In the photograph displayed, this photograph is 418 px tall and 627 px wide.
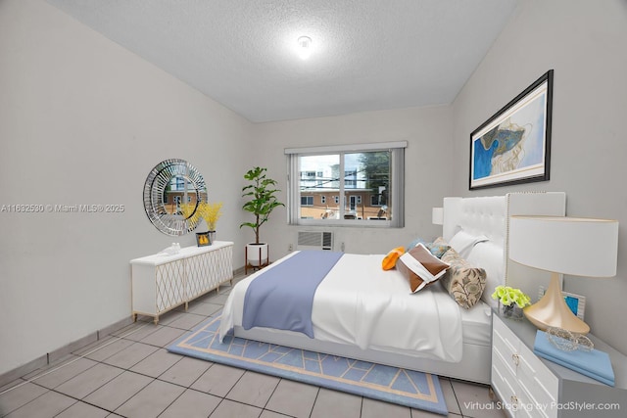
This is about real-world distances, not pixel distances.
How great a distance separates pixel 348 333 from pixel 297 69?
2.76 meters

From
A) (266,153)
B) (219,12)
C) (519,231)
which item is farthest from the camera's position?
(266,153)

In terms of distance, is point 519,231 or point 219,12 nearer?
point 519,231

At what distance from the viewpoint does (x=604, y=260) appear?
0.94m

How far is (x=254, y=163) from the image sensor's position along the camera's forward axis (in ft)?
15.3

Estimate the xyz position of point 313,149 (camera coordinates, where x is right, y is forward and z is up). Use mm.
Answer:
(9, 4297, 1078)

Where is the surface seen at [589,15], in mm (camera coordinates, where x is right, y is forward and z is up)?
(1445, 1248, 1017)

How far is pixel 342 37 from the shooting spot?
86.8 inches

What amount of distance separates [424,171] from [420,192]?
34 cm

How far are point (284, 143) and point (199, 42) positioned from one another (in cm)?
231

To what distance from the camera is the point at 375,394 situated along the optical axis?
1.52 m

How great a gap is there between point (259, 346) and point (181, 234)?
1822mm

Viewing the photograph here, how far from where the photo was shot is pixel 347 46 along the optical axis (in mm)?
2334

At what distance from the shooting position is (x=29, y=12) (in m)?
1.76

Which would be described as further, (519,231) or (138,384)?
(138,384)

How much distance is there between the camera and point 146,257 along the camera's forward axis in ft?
8.41

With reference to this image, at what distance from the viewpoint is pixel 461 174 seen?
10.6ft

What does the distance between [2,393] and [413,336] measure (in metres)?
2.74

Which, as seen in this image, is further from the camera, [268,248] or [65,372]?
[268,248]

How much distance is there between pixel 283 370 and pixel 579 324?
1724 mm

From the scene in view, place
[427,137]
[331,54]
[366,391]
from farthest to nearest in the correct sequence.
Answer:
[427,137] → [331,54] → [366,391]

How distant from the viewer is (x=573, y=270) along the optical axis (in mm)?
972

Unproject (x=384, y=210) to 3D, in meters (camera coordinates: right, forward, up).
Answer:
(1.24, 4.17, -0.03)
